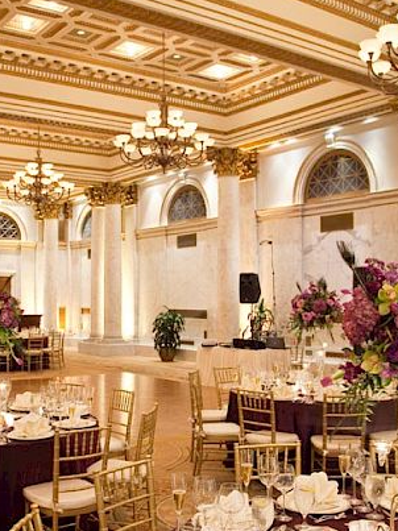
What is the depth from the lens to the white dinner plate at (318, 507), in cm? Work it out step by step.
Edges: (275, 502), (350, 506)
Physical span across the view ≈ 32.8 cm
Apparent span = √((350 − 275)² + (506 − 502)²) = 75 px
Focal length ≈ 670 px
Distance = focal length × physical span / apparent span = 670 × 32.8 / 75 = 293.0 cm
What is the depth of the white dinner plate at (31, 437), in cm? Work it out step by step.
Edges: (7, 435), (54, 434)
Physical span across the view ≈ 31.8 cm
Apparent span = √((54 − 7)² + (435 − 434)²) = 47 px
Distance = focal length × physical span / apparent span = 670 × 31.8 / 47 = 453.3 cm
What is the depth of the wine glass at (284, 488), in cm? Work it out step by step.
Edges: (286, 461), (281, 521)
Physical span across the view ≈ 25.9 cm
Apparent span = √((286 − 281)² + (521 − 461)²) = 60 px
Distance = focal length × physical span / apparent span = 670 × 25.9 / 60 = 289.2 cm
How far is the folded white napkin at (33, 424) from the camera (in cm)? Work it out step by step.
Edges: (9, 432), (52, 432)
Physical span across the view ≈ 28.9 cm
Apparent span = 52 − 9 = 43 px
Distance = focal length × physical span / apparent span = 670 × 28.9 / 43 = 450.3 cm
